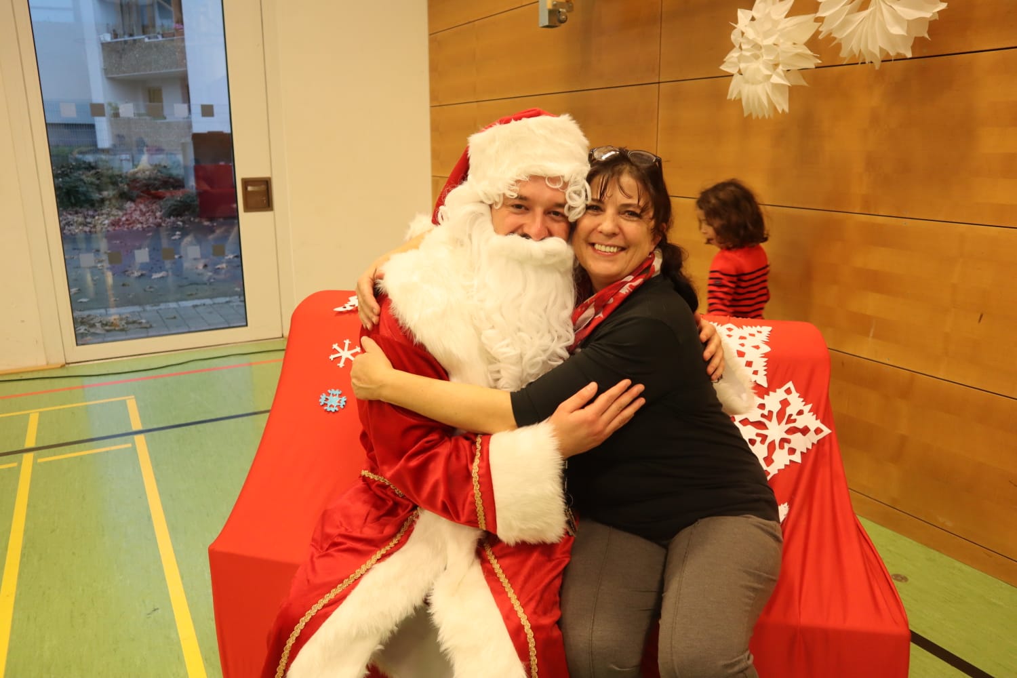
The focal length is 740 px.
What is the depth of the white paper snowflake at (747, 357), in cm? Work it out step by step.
Endpoints: (752, 324), (752, 390)
True size: about 19.2 cm
Size in pixels = 390 - 324 = 66 px
Depth = focal length * true size / size in pixels = 740 * 19.2 / 66 = 215.3 cm
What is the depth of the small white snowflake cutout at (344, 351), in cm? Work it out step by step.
Endpoints: (357, 344), (337, 366)
True size: about 9.2 cm
Size in pixels = sqrt((357 - 337)^2 + (366 - 344)^2) = 30 px
Depth = focal length * true size / size in pixels = 740 * 9.2 / 30 = 226.9 cm
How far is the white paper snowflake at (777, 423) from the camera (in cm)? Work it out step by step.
Endpoints: (756, 396), (796, 463)
True size: about 21.7 cm
Size in pixels = sqrt((796 - 756)^2 + (463 - 396)^2) = 78 px
Depth = focal length * true size / size in pixels = 740 * 21.7 / 78 = 205.9 cm
